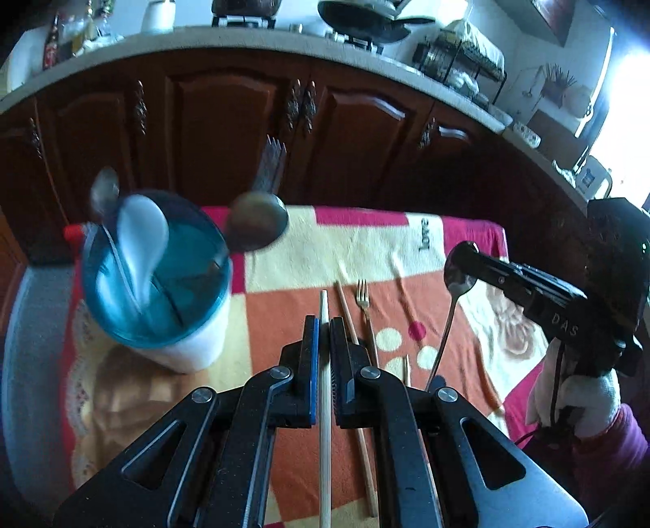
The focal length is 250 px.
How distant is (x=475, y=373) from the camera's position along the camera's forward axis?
0.970 ft

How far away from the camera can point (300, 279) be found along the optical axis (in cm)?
32.4

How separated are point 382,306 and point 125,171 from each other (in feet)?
2.47

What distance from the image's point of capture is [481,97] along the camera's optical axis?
2.961 ft

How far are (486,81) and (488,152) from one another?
24.92 inches

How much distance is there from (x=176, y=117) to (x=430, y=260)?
2.192ft

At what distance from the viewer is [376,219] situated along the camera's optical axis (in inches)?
14.69

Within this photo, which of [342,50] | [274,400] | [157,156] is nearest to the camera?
[274,400]

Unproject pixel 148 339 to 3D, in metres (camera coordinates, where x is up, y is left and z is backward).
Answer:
(-0.048, 0.111, -0.127)

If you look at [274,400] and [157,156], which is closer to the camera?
[274,400]

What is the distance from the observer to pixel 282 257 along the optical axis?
12.51 inches

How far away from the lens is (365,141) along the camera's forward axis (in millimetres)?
690

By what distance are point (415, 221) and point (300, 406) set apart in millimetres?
390

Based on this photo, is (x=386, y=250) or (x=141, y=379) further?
(x=386, y=250)

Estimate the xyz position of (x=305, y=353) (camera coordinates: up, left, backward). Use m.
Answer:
(-0.033, 0.006, -0.091)

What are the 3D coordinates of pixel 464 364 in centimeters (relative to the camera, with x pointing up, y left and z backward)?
(-14.6, -21.1, -30.4)

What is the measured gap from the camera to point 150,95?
15.48 inches

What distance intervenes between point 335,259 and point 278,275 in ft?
0.28

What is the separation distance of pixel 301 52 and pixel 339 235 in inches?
18.16

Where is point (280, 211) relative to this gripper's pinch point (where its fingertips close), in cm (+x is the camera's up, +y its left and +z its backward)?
(6.3, 2.1, 0.0)

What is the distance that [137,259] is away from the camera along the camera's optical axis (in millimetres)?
162

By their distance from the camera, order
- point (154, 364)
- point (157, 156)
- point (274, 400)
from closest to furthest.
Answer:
point (274, 400) < point (154, 364) < point (157, 156)

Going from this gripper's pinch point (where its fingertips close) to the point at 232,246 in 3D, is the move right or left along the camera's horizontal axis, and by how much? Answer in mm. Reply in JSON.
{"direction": "left", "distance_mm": 58}

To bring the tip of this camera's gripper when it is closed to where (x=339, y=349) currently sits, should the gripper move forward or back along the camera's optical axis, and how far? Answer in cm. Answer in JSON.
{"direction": "back", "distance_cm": 3.6}

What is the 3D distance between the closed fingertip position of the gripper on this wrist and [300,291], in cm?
18.9

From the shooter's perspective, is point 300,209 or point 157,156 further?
point 157,156

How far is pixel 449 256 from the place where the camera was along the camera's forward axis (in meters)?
0.18
